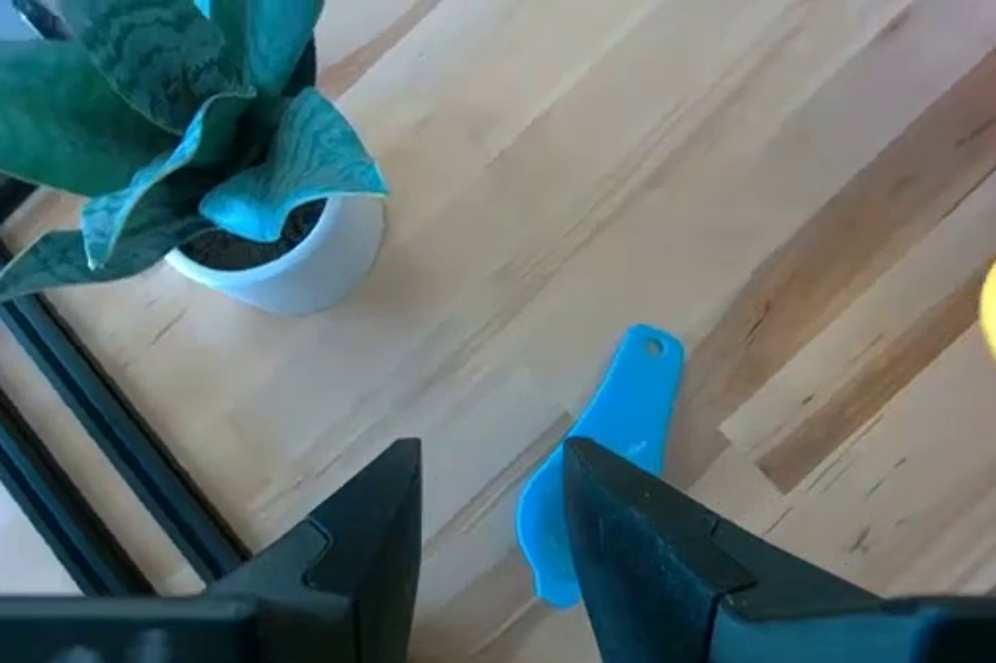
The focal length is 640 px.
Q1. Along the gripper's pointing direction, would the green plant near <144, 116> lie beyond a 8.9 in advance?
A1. no

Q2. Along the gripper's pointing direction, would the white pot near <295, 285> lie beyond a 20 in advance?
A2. no

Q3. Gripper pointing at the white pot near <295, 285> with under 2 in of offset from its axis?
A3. no

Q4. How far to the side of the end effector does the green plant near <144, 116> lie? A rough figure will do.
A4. left: 12 cm

